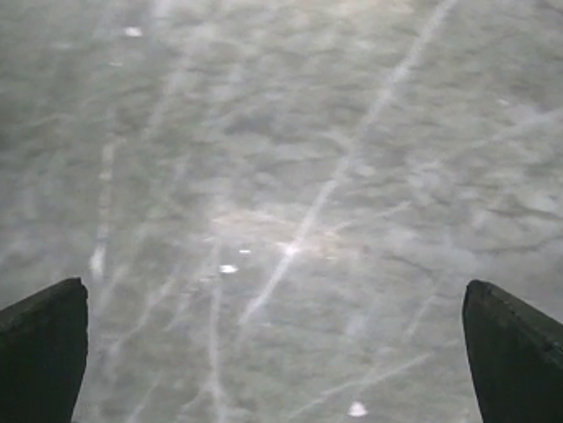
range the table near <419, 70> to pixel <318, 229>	9.7 cm
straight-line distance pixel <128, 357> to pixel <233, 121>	16.5 cm
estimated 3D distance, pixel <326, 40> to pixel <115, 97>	12.9 cm
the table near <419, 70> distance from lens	31.6 cm
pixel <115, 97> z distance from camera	37.7 cm
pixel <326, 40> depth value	32.9 cm
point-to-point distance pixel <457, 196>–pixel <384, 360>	9.8 cm
